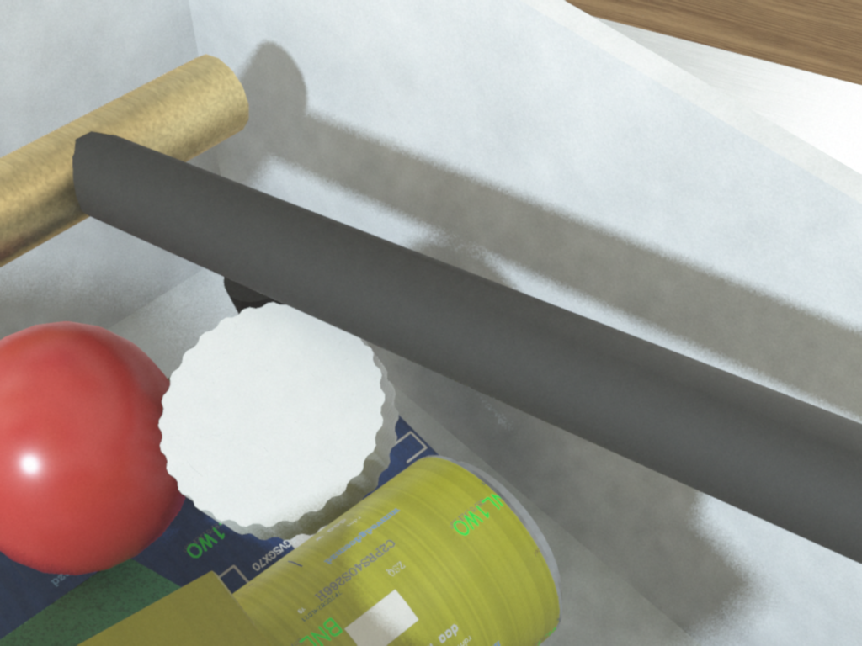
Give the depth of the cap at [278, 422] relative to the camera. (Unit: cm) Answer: 33.6
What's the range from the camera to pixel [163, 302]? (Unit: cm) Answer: 57.1
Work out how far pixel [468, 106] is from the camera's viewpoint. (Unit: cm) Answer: 39.0
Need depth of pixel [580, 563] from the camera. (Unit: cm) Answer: 48.3
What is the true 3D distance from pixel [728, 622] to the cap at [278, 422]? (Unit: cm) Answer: 18.6
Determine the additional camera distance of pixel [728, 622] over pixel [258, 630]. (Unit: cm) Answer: 18.0
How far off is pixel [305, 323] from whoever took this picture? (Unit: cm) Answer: 34.5
